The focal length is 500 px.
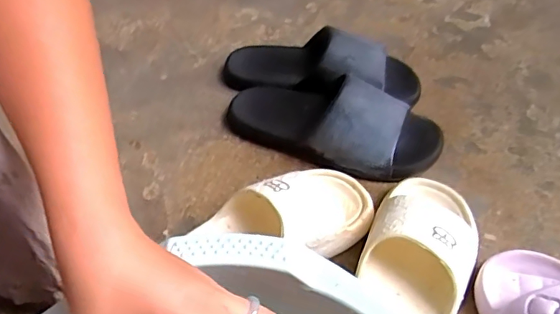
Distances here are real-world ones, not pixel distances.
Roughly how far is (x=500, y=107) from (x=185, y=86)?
42.6 cm

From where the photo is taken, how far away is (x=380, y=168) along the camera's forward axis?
0.566m

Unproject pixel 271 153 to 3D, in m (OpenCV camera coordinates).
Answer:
(-0.010, -0.004, 0.614)

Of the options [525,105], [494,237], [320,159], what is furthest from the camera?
[525,105]

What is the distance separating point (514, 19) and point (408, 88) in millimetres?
247

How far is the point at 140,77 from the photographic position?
2.398ft

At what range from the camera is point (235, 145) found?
2.060 feet

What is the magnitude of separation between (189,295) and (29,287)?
226 millimetres

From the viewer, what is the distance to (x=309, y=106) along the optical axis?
2.047 ft

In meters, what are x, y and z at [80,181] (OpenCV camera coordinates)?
(-0.111, 0.013, 0.277)

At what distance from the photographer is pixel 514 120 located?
2.080 ft

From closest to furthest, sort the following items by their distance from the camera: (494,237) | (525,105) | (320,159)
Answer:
(494,237) < (320,159) < (525,105)

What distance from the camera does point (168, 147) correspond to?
0.636 m

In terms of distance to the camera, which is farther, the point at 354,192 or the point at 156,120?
the point at 156,120

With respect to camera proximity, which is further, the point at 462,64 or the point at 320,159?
the point at 462,64

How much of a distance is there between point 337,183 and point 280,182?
0.259 feet

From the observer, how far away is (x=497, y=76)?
2.232 ft

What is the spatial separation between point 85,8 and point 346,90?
0.324 m

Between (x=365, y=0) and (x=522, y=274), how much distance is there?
0.526m

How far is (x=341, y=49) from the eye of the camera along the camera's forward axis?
625mm

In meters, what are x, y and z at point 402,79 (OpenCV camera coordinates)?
(0.167, -0.106, 0.677)

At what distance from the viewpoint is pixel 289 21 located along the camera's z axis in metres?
0.777

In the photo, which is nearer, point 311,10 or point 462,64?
point 462,64
